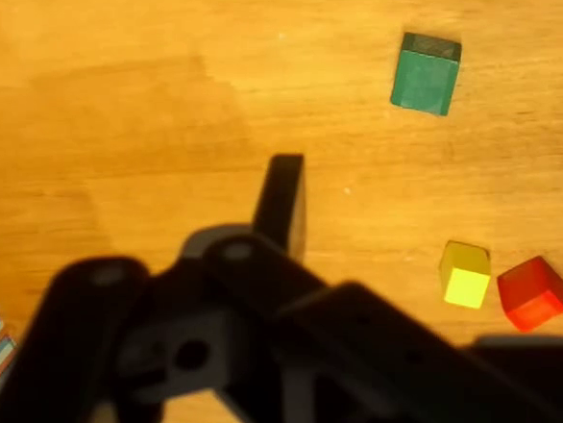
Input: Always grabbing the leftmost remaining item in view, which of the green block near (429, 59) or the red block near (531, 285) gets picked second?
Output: The red block.
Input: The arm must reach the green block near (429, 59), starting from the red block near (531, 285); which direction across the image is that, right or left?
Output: Left.
